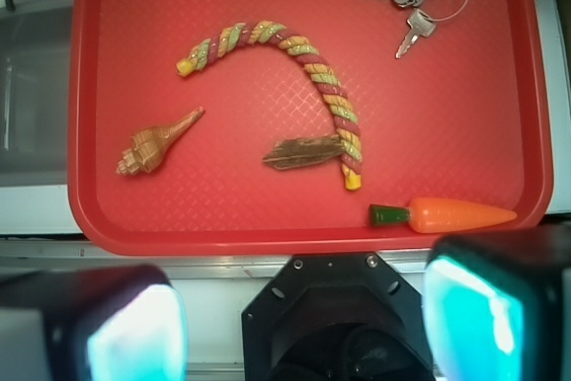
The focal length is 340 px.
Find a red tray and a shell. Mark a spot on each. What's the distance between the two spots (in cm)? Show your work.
Red tray: pixel (102, 213), depth ≈ 27.6 cm
Shell: pixel (155, 147), depth ≈ 25.9 cm
Offset across the image ≈ 7.7 cm
Depth offset = 27.6 - 25.9 = 1.7 cm
Total distance = √(offset across the image² + depth offset²) = √(7.7² + 1.7²) = 7.9 cm
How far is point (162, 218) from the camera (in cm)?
27.8
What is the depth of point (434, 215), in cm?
26.7
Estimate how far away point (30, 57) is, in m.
0.293
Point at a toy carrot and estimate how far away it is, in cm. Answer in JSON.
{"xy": [445, 215], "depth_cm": 26.8}
